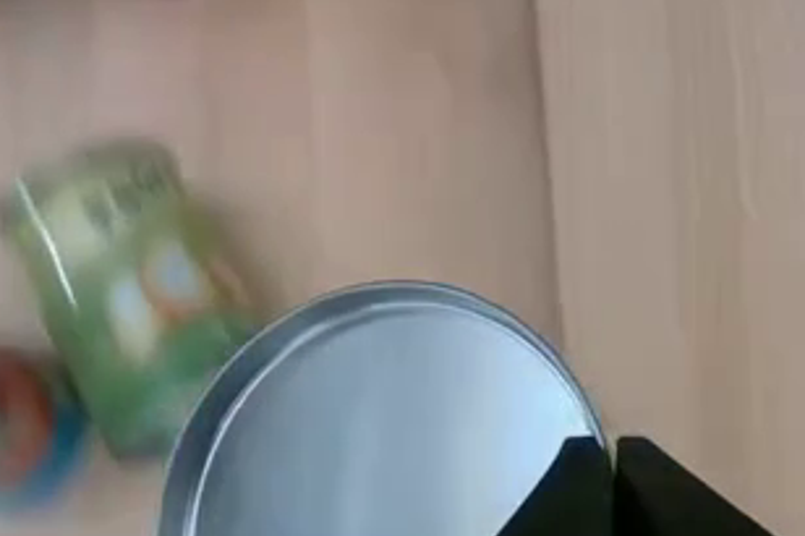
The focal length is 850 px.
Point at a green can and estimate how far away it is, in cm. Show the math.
Position in the image: (103, 223)
Edge pixels: (51, 334), (220, 251)
Size in the image = √((220 − 51)² + (334 − 251)²) = 188 px
Real size ≈ 6.4 cm
Depth = focal length × real size / size in the image = 850 × 6.4 / 188 = 28.9 cm
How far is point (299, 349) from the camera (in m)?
0.13
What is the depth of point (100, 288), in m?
0.28
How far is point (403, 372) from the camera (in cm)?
12.8
